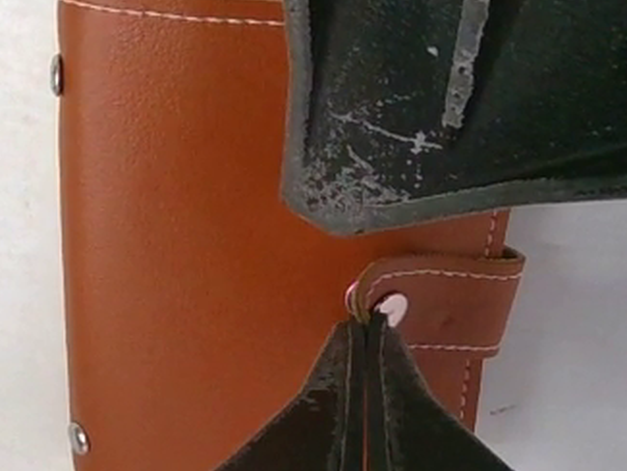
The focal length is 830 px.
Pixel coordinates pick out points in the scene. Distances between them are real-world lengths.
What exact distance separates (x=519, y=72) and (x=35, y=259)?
0.338ft

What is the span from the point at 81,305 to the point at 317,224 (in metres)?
0.048

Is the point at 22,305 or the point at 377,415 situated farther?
the point at 22,305

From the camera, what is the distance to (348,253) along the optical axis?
146mm

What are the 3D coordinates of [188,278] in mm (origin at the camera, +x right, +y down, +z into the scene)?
(-22, 8, 147)

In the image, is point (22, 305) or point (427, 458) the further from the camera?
point (22, 305)

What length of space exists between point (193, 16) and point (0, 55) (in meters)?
0.038

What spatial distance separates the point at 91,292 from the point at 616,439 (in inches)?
5.10

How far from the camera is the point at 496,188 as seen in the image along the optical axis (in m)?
0.107

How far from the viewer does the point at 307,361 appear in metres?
0.155

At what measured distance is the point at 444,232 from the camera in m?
0.147

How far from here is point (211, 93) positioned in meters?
0.131

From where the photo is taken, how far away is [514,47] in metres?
0.093

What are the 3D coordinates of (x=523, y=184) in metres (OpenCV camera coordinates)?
(0.027, -0.006, 0.104)

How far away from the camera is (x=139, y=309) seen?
0.150 meters

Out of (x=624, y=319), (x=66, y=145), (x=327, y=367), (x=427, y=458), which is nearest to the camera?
(x=427, y=458)

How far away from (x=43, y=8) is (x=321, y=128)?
0.054 meters

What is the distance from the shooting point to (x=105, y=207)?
5.56 inches

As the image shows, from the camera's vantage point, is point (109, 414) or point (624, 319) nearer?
point (109, 414)

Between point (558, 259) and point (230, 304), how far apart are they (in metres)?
0.071

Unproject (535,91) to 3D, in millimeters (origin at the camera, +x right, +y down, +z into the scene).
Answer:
(26, -17, 96)

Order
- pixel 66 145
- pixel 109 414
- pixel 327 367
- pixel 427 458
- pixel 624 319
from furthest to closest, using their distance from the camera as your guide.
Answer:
pixel 624 319
pixel 109 414
pixel 66 145
pixel 327 367
pixel 427 458

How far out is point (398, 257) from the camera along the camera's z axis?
0.483 ft
